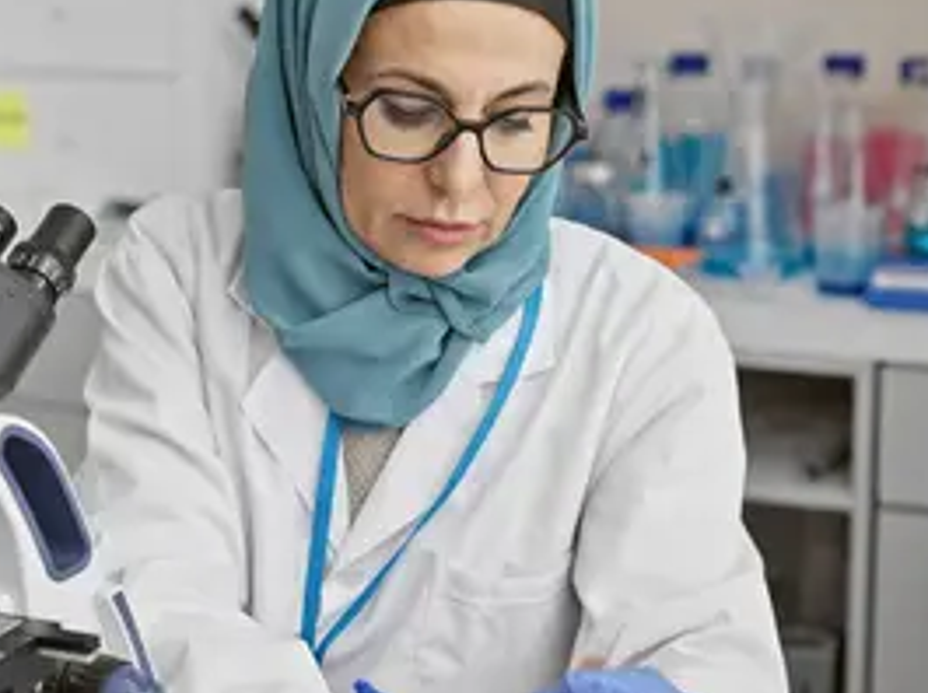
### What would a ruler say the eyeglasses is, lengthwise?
Roughly 0.15 metres.

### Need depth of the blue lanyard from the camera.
It's roughly 1.98 metres from the lens.

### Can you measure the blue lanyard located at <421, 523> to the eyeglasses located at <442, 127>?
Just about 0.27 metres.

